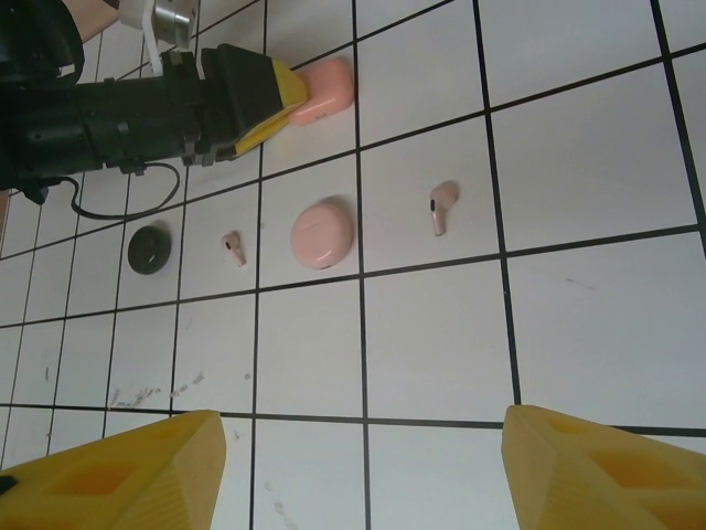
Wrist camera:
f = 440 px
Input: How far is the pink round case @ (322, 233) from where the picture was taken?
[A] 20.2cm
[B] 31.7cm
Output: [B] 31.7cm
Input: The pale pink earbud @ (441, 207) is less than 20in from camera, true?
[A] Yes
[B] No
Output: [A] Yes
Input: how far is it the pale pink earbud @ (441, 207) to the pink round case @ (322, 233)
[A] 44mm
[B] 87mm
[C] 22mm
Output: [B] 87mm
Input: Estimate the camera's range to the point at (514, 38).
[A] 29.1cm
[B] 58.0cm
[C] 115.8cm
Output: [A] 29.1cm
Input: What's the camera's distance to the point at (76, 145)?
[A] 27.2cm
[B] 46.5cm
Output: [A] 27.2cm
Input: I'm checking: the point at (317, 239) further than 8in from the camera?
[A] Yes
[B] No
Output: [A] Yes
